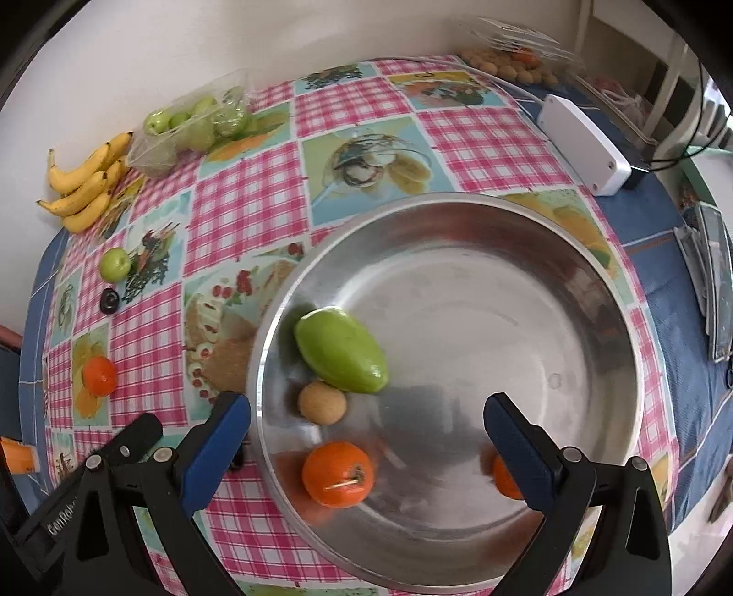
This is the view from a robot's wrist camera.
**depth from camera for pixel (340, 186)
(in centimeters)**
21.5

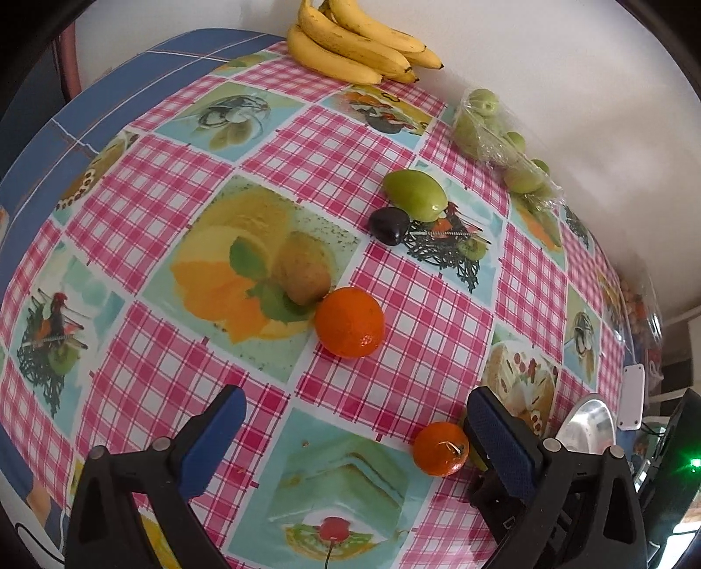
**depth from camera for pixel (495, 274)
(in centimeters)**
23.1

